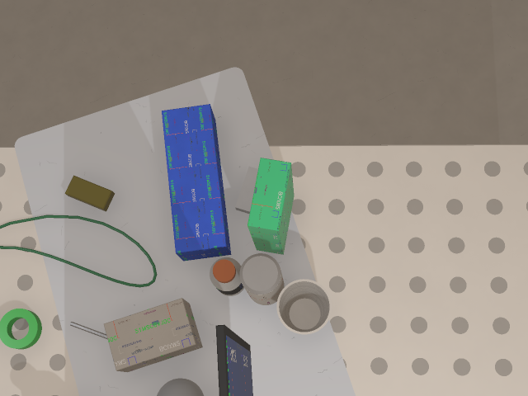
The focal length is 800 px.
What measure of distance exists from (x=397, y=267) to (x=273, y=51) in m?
1.192

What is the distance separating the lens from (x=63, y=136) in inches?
47.83

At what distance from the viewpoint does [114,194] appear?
118.5 cm

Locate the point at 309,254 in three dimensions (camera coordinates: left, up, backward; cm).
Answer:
(-6.6, -8.1, -115.0)

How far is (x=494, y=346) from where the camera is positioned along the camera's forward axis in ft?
3.625

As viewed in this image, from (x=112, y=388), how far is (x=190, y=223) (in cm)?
25.8

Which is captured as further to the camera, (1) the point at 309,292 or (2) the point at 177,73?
(2) the point at 177,73

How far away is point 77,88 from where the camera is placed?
7.260 feet

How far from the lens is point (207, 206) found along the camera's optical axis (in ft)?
3.624

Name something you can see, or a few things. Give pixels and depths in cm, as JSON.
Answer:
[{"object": "bottle", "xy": [226, 276], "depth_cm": 105.5}]

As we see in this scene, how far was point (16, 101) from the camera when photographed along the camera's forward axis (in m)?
2.215

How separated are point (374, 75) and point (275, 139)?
32.3 centimetres

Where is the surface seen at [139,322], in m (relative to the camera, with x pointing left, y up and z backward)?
(0.167, -0.167, -1.070)

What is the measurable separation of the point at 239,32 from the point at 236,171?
3.680 ft

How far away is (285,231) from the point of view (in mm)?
1100

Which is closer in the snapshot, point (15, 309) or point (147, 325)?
point (147, 325)

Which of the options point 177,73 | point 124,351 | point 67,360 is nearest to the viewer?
point 124,351

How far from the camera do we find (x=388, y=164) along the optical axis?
3.857ft
